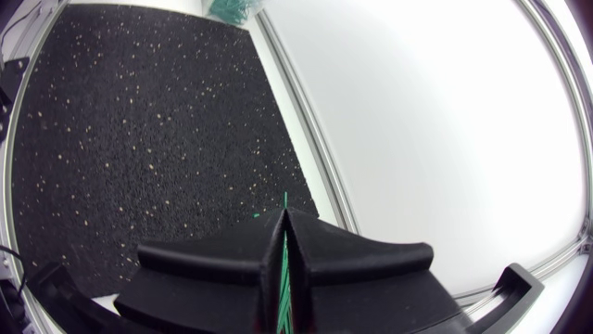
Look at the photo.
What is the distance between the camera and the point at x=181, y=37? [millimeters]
391 millimeters.
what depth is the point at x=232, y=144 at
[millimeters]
389 millimeters.
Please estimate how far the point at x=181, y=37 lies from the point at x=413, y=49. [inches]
21.8 inches.
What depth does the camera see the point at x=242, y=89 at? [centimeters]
46.5 centimeters.
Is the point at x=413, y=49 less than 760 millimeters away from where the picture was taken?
Yes.
